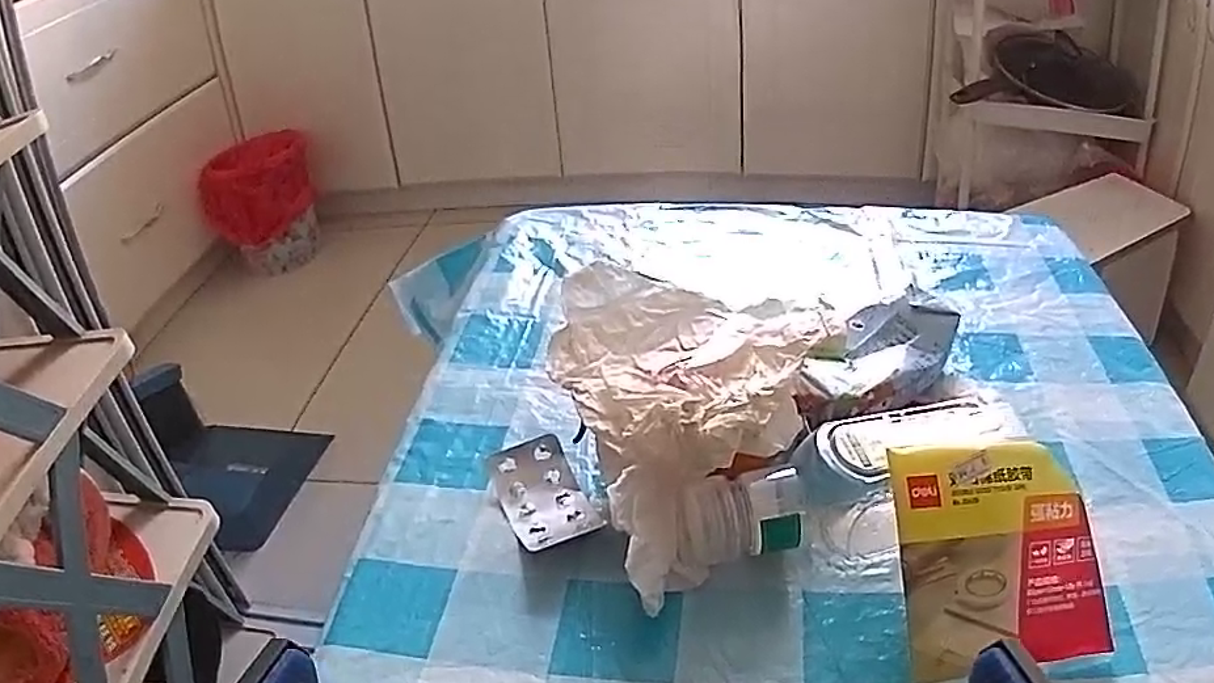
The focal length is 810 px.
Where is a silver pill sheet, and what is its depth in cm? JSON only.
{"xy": [547, 494], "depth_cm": 43.4}
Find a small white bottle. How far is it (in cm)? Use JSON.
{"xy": [750, 517], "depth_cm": 36.0}
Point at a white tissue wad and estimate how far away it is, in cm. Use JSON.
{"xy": [662, 514], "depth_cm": 37.0}
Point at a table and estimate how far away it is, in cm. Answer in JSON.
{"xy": [1143, 409], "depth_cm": 45.1}
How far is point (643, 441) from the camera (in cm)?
37.1
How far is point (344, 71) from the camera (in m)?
1.50
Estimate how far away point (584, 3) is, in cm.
138.5
